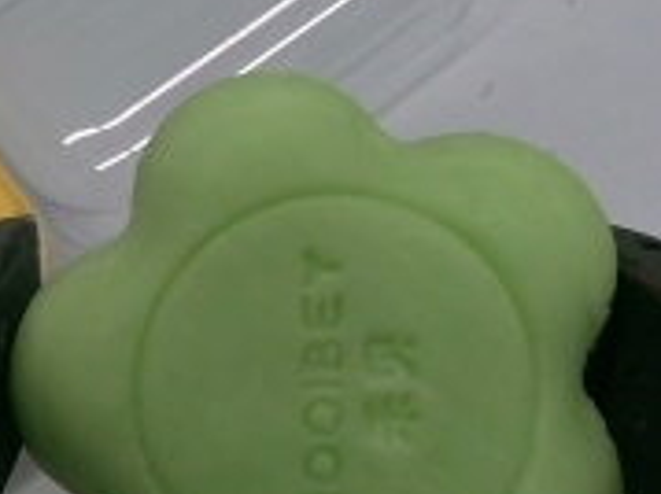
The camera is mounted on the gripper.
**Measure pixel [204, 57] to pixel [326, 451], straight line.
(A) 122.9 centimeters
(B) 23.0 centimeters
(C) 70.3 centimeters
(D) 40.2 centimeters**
B

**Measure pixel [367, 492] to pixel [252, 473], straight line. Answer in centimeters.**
1.1 centimeters

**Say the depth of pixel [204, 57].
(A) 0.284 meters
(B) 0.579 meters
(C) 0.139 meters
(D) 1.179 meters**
A

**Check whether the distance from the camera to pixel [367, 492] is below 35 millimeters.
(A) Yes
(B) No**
B

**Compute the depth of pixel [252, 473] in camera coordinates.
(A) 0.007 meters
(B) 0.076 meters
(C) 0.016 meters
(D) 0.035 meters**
B

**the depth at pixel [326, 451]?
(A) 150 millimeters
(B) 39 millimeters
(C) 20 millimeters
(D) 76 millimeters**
D

